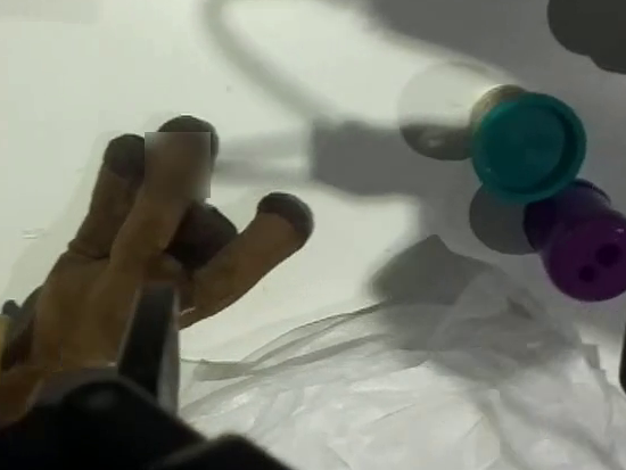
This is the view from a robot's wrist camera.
Q1. Hey, how wide's the teal lid at x=530, y=138 in m? Round it. Answer in a sentence.
A1. The true width of the teal lid at x=530, y=138 is 0.05 meters.

Q2. Please compute the straight-line distance between the plastic bag at x=413, y=400 and the teal lid at x=530, y=138. (in m) Round it. Answer in a sentence.
A2. The distance separating the plastic bag at x=413, y=400 and the teal lid at x=530, y=138 is roughly 0.18 meters.

Q3. Work out how far the teal lid at x=530, y=138 is from the camera's viewpoint. (in m) Round it. Answer in a sentence.
A3. The teal lid at x=530, y=138 lies at roughly 0.38 meters from the camera.

